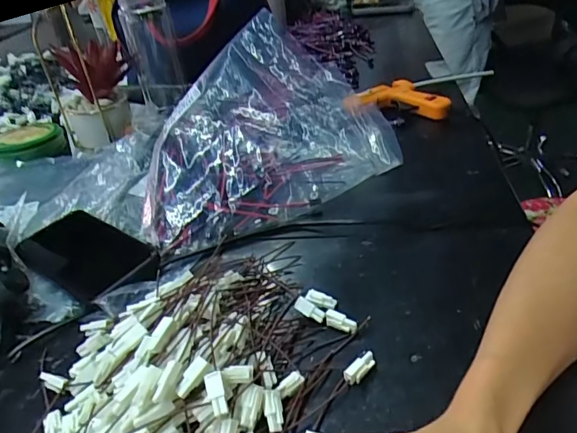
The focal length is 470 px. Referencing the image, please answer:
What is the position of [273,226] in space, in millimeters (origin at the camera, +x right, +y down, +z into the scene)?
(-15, 10, 482)

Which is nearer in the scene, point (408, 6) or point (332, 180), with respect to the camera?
point (332, 180)

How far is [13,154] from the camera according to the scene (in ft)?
2.23

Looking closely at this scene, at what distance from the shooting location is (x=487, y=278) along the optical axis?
15.05 inches

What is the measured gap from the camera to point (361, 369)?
0.32m

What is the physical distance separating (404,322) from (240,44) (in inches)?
12.93

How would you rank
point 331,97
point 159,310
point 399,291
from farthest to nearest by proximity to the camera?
point 331,97 > point 399,291 > point 159,310

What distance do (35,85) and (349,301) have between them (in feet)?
2.50

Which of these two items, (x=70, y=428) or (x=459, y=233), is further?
(x=459, y=233)

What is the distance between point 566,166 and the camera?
195.4cm

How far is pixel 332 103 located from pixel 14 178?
0.43 m

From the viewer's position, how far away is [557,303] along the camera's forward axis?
28.8cm

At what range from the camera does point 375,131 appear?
1.837 feet

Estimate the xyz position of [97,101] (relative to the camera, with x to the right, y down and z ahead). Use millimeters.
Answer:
(-259, -156, 652)

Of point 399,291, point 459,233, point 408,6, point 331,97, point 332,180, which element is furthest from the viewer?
point 408,6

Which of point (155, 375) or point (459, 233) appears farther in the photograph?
point (459, 233)

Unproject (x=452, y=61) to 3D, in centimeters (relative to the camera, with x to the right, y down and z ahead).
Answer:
(47.2, -44.4, 133.4)

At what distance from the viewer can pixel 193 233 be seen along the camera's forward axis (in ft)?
1.54

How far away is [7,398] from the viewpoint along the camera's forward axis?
354 millimetres

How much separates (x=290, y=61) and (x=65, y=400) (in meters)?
0.35

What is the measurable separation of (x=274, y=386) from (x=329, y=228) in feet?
0.61

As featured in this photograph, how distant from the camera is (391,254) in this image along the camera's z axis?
0.42 metres

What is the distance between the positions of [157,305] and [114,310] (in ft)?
0.24
